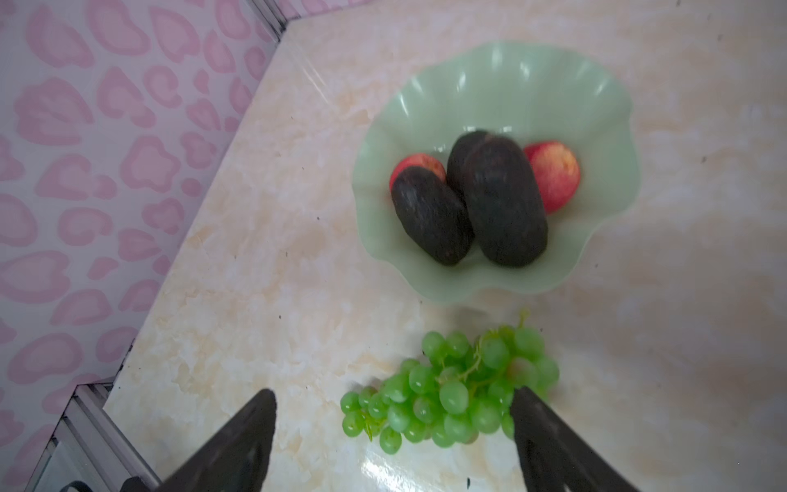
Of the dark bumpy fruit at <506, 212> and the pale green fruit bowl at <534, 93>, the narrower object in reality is the dark bumpy fruit.
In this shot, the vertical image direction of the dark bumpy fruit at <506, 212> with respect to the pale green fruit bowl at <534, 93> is down.
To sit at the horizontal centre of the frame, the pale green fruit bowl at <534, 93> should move left.
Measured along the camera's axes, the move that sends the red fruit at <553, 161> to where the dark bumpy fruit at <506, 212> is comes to 4.5 centimetres to the left, 3.8 centimetres down and 2.5 centimetres back.
